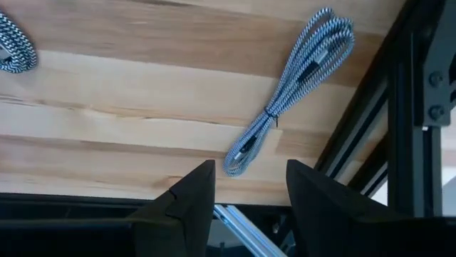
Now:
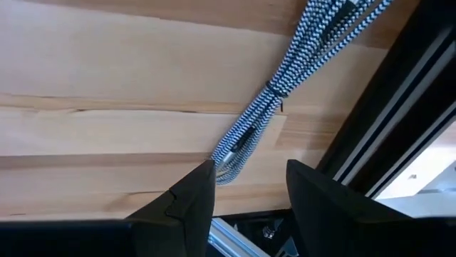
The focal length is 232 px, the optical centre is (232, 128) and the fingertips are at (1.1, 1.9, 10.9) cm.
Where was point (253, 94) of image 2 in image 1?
[257, 114]
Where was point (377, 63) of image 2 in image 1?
[349, 97]
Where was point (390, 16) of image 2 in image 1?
[353, 67]
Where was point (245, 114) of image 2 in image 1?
[250, 127]
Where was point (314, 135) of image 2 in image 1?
[306, 146]
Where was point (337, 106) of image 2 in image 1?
[322, 126]
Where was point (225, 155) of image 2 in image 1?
[236, 155]
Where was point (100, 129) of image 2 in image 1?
[157, 130]
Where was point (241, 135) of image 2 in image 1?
[247, 141]
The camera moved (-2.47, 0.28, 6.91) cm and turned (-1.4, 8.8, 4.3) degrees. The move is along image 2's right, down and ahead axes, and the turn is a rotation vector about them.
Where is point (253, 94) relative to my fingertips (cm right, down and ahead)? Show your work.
In image 1: (257, 114)
Lens distortion: small
With the camera's turn undone = (257, 114) rotated by (1.4, -8.8, -4.3) degrees = (220, 108)
Shift in x = 220 - 253 = -33 px
Pixels from centre = 220 - 232 = -12 px
Depth = (focal length * move right - pixels from centre * move ahead) / shift = (232 * (-2.47) - (-12) * 6.91) / (-33) = (-573.04 - (-82.92)) / (-33) = -490.12 / (-33) = 14.9 cm
Right of the camera = (x - centre x) * depth / focal length = (253 - 232) * 14.9 / 232 = 1.3 cm
Down from the camera = (y - centre y) * depth / focal length = (94 - 128) * 14.9 / 232 = -2.2 cm
From the fingertips = (right, down, depth) - fingertips = (1.3, -2.2, 14.9) - (1.1, 1.9, 10.9) = (0.2, -4.1, 4.0) cm
Between the fingers? no
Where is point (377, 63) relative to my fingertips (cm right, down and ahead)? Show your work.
In image 1: (349, 97)
Lens distortion: small
With the camera's turn undone = (349, 97) rotated by (1.4, -8.8, -4.3) degrees = (305, 86)
Shift in x = 305 - 377 = -72 px
Pixels from centre = 305 - 232 = 73 px
Depth = (focal length * move right - pixels from centre * move ahead) / shift = (232 * (-2.47) - 73 * 6.91) / (-72) = (-573.04 - 504.43) / (-72) = -1077.47 / (-72) = 15.0 cm
Right of the camera ~ 9.5 cm
Down from the camera ~ -4.3 cm
From the fingertips = (right, down, depth) - fingertips = (9.5, -4.3, 15.0) - (1.1, 1.9, 10.9) = (8.4, -6.2, 4.1) cm
Between the fingers? no
